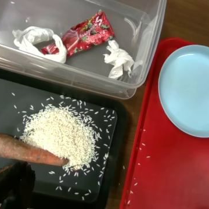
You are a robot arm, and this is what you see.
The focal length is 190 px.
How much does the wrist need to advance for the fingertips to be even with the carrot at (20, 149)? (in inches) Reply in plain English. In the gripper's forward direction, the gap from the tips to the carrot at (20, 149) measures 6.1 inches.
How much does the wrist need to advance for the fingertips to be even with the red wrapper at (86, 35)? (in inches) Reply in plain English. In the gripper's forward direction, the gap from the tips to the red wrapper at (86, 35) measures 11.5 inches.
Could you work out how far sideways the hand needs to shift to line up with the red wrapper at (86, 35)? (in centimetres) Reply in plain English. For the fingers to line up with the red wrapper at (86, 35), the hand should shift 6.9 centimetres left.
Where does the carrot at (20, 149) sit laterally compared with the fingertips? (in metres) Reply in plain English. To be in line with the carrot at (20, 149), the fingertips should slide 0.158 metres left.
